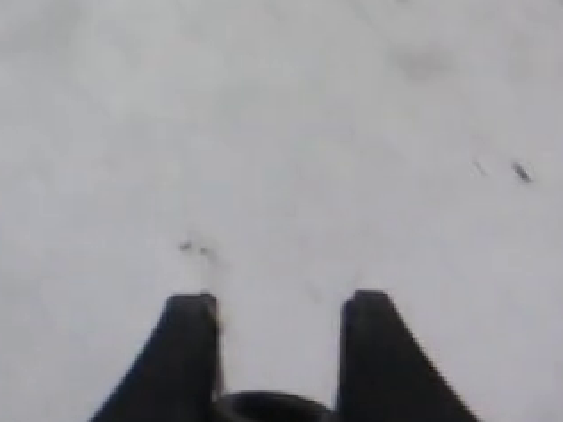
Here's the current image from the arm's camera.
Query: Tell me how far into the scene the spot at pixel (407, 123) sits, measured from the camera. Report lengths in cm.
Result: Approximately 29.8 centimeters
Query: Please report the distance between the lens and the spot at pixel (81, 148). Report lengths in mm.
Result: Approximately 322 millimeters
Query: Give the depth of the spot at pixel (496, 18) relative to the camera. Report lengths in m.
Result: Approximately 0.317 meters
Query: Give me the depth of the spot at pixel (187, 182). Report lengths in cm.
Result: Approximately 30.3 centimeters
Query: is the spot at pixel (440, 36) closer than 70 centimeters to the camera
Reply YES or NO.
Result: YES
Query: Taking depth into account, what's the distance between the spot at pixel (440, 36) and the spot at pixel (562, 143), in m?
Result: Approximately 0.064 meters
